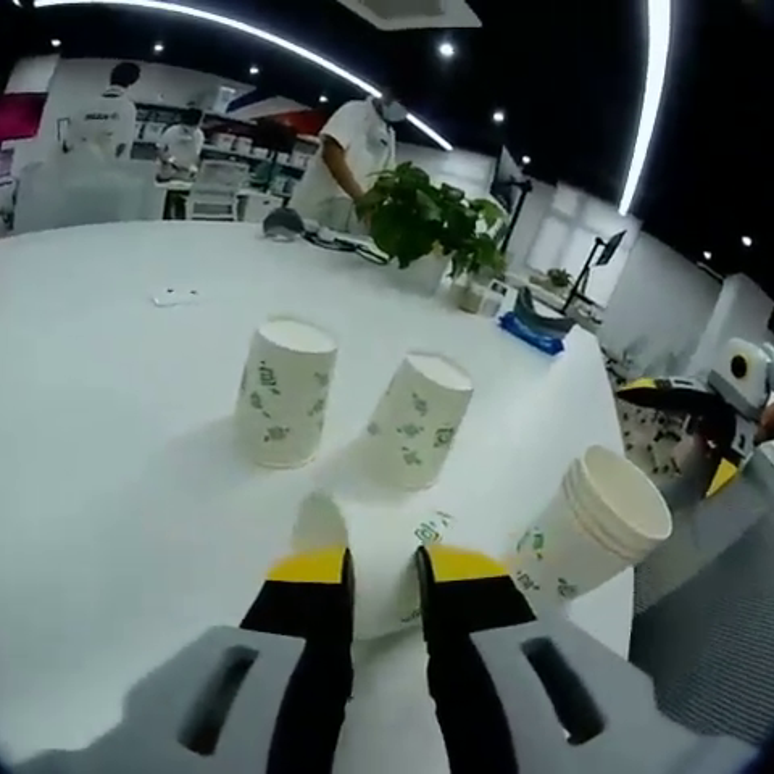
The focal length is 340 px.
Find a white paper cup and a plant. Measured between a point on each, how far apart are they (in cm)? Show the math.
White paper cup: at (289, 366), depth ≈ 18.8 cm
Plant: at (415, 216), depth ≈ 67.8 cm
Difference across the image ≈ 38.0 cm
Depth difference = 67.8 - 18.8 = 49.0 cm
Total distance = √(difference across the image² + depth difference²) = √(38.0² + 49.0²) = 62.0 cm
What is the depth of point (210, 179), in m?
2.227
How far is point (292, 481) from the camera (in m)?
0.214
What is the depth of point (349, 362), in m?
0.383
